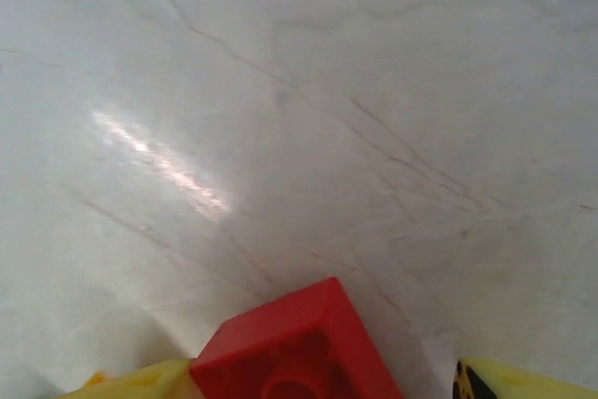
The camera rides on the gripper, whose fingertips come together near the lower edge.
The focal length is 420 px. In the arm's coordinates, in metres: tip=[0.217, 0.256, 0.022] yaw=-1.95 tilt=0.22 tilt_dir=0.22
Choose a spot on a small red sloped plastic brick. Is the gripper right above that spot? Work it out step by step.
Small red sloped plastic brick: at (291, 373)
Spot straight below the gripper: (327, 380)
Error right in the image: about -0.006 m
Error up in the image: about 0.008 m
Image right, in the arm's axes = (cos(yaw), sin(yaw)) = (cos(-1.95), sin(-1.95)) = (-0.370, -0.929)
Image up, in the arm's axes = (-sin(yaw), cos(yaw)) = (0.929, -0.370)
Move = error right * image right + error up * image up = -0.006 * (-0.370, -0.929) + 0.008 * (0.929, -0.370) = (0.010, 0.003) m
Target = tip + move = (0.217, 0.256) + (0.010, 0.003) = (0.227, 0.259) m
Distance to move = sqrt(0.010^2 + 0.003^2) = 0.010 m
Lined up (within 0.02 m)? 0.010 < 0.02, so yes
